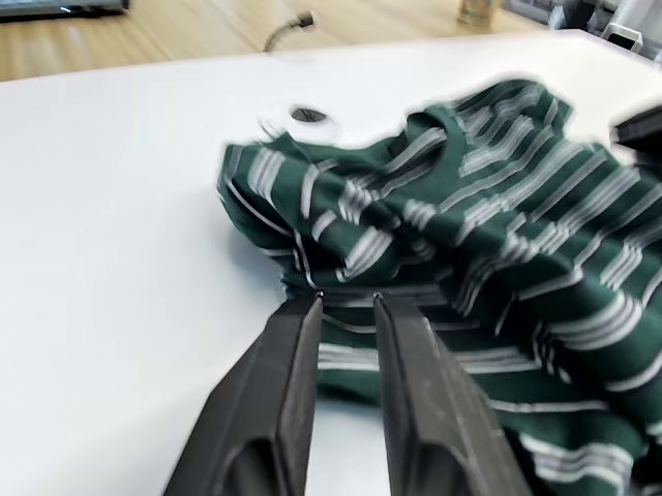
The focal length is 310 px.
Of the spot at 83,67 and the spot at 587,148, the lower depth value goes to the spot at 587,148.
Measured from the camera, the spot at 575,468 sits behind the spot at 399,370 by 1.6in.
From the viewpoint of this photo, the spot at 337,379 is 4.7in away.
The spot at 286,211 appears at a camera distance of 5.5in.
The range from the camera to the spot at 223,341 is 5.3in.
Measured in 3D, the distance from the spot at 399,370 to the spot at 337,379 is 2.4in.
